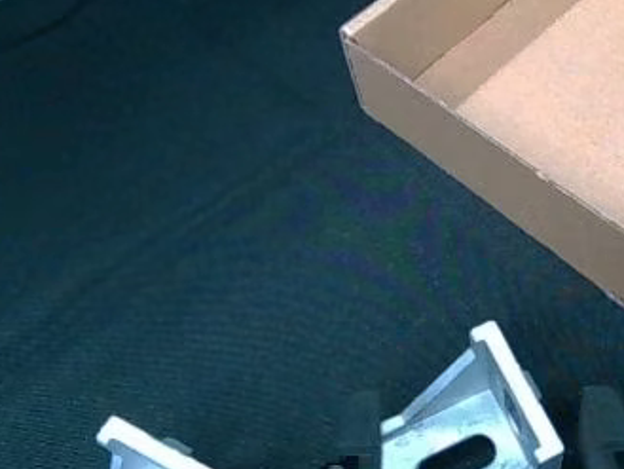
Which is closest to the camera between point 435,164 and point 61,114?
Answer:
point 435,164
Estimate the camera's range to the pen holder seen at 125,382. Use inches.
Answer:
I can't spot any pen holder.
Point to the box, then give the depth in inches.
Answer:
617,262, 7.8 inches
